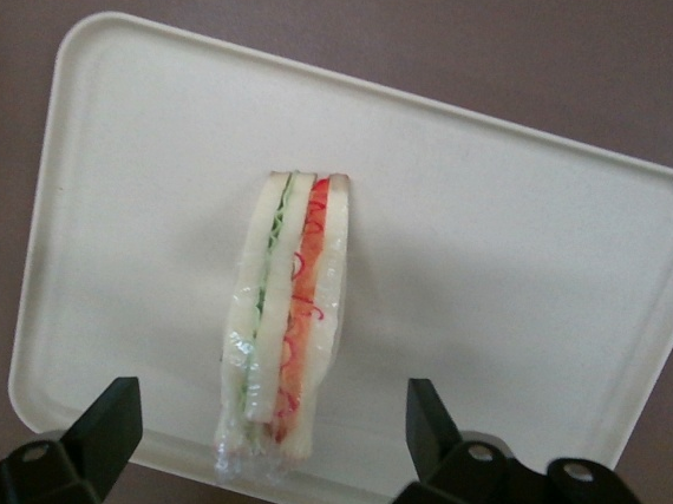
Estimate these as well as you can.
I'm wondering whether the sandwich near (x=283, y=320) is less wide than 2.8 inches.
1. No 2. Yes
2.
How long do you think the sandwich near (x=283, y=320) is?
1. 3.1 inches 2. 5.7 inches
2.
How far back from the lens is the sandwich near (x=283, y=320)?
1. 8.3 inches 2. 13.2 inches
1.
